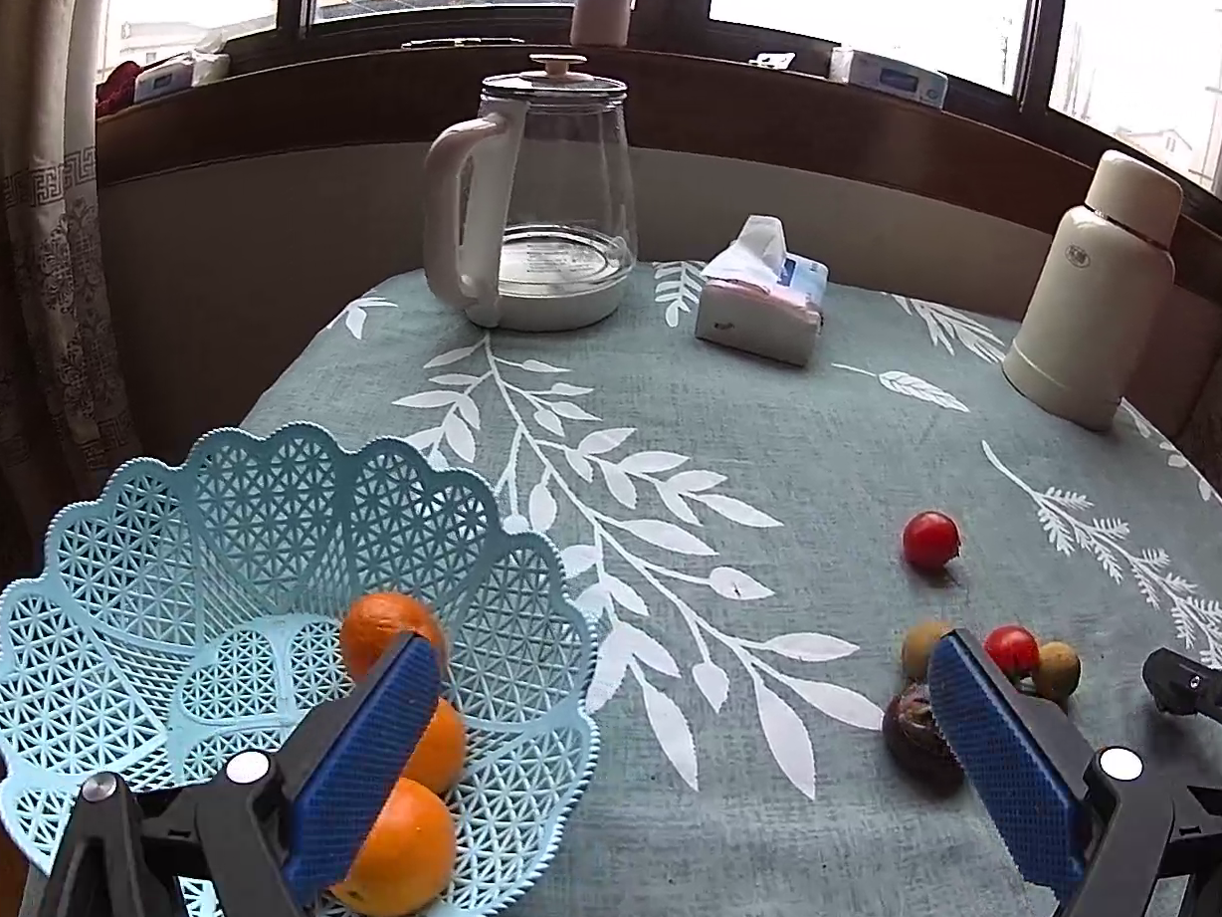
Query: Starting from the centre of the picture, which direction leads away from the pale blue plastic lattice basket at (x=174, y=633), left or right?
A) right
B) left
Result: A) right
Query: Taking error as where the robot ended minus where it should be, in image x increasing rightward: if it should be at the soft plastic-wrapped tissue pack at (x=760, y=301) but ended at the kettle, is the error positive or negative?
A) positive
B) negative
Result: B) negative
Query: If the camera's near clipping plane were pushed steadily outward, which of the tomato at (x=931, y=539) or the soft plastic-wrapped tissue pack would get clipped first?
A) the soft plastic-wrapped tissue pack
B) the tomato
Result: B) the tomato
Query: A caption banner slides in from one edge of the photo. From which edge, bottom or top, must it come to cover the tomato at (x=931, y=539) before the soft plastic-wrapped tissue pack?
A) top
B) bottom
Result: B) bottom
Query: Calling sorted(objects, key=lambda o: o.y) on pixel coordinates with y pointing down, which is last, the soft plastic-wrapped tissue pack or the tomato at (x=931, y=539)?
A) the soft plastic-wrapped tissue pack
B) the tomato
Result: B) the tomato
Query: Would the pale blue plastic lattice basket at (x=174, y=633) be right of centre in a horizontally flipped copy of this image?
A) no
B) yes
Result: B) yes
